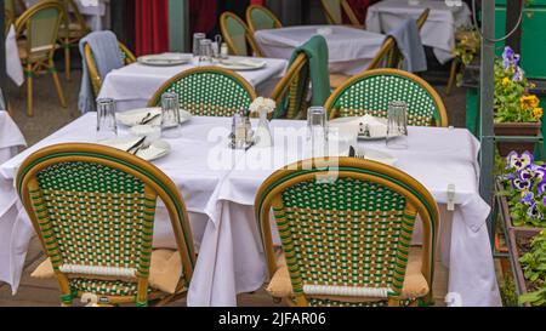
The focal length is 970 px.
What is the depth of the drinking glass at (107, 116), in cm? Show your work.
Endpoints: (106, 97), (106, 140)
Actual span ≈ 14.0 cm
Apparent span = 140 − 97 = 43 px
Distance = focal length × actual span ÷ apparent span = 970 × 14.0 ÷ 43 = 315.8 cm
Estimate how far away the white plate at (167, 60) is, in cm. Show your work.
Endpoints: (136, 59), (191, 59)
Actual span ≈ 29.0 cm
Apparent span = 191 − 136 = 55 px
Distance = focal length × actual span ÷ apparent span = 970 × 29.0 ÷ 55 = 511.5 cm
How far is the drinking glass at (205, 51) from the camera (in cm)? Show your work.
Endpoints: (205, 38), (205, 64)
Actual span ≈ 13.7 cm
Apparent span = 64 − 38 = 26 px
Distance = focal length × actual span ÷ apparent span = 970 × 13.7 ÷ 26 = 511.1 cm
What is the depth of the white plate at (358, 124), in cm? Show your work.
Endpoints: (329, 127), (386, 127)
Actual span ≈ 19.5 cm
Apparent span = 386 − 329 = 57 px
Distance = focal length × actual span ÷ apparent span = 970 × 19.5 ÷ 57 = 331.8 cm
